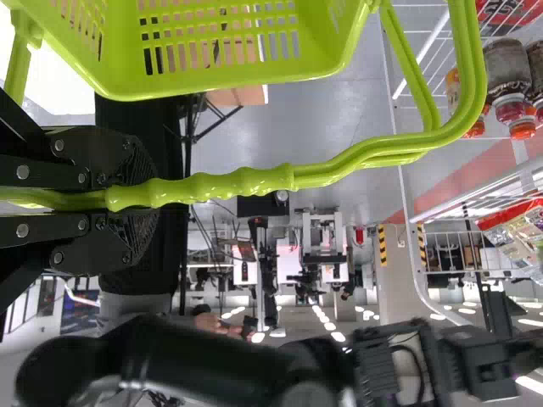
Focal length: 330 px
What's the depth of pixel (132, 67) in this frame in cm? A rough figure will do. Leave out the unit.
35
Along the viewing direction, how far away is pixel (13, 17) in cm? A rough figure will do. Leave out the unit.
22
Along the viewing direction, how far away is pixel (266, 18) in cm? A rough figure will do. Leave out the unit.
36
Tell which is farther away: pixel (64, 202) or pixel (204, 79).
pixel (204, 79)
the camera and pixel (435, 119) more than 30 cm apart?
no
depth from camera for pixel (85, 175)
Give it in cm. A rough figure will do. Leave out the unit.
16
Compute the norm of the vector from pixel (266, 18) to pixel (435, 119). Give it in cm. A rough figure will do. Leave out the unit.
23
